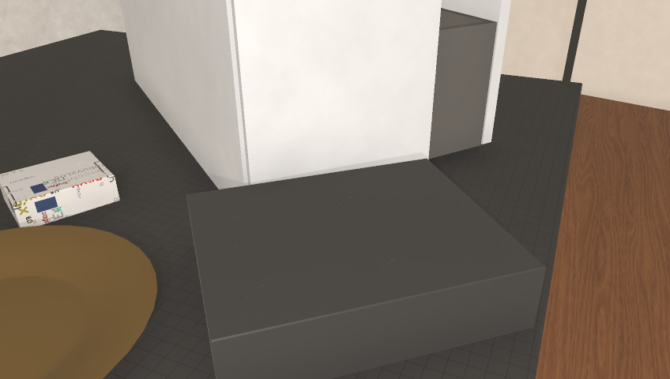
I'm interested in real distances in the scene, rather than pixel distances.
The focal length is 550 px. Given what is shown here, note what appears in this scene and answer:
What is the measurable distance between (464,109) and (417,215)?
20.1 cm

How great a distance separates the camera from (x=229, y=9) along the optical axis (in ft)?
1.224

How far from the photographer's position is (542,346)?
1336mm

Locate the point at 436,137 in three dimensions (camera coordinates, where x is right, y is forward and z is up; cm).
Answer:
(10.0, 53.7, 5.1)

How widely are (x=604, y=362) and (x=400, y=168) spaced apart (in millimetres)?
1111

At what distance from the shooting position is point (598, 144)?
239.6 cm

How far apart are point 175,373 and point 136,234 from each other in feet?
0.537

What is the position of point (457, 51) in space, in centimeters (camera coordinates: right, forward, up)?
(11.3, 50.4, 12.7)

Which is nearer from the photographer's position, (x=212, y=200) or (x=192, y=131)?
(x=212, y=200)

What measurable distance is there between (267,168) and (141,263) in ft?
0.389

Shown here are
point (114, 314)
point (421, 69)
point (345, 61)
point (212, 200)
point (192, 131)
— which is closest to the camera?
point (114, 314)

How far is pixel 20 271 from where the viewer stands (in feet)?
1.303

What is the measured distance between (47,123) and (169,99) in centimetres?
17.1

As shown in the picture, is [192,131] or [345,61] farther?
[192,131]

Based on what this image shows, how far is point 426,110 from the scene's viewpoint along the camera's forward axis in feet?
1.608

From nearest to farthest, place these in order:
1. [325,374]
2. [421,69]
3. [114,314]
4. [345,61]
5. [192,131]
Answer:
[325,374] → [114,314] → [345,61] → [421,69] → [192,131]

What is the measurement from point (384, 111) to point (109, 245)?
244 mm

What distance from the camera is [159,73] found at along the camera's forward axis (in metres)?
0.640

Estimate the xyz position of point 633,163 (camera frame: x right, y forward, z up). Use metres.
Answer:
(1.217, 2.228, 0.108)

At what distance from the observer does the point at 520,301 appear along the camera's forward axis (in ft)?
1.094

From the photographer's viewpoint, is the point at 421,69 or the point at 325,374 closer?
the point at 325,374

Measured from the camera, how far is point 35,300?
37.1 cm

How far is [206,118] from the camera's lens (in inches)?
19.38
